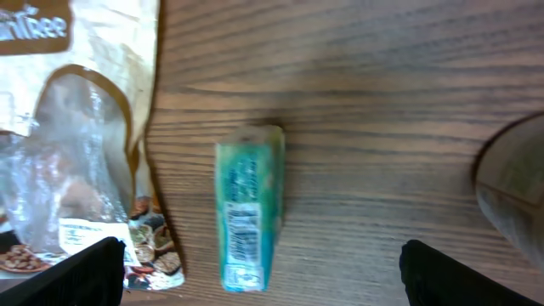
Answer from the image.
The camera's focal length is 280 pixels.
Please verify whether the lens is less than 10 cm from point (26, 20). no
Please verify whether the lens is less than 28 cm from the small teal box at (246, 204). yes
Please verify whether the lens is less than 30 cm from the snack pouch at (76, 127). yes
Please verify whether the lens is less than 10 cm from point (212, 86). no
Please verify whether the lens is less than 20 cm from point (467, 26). yes
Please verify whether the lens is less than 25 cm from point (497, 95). yes
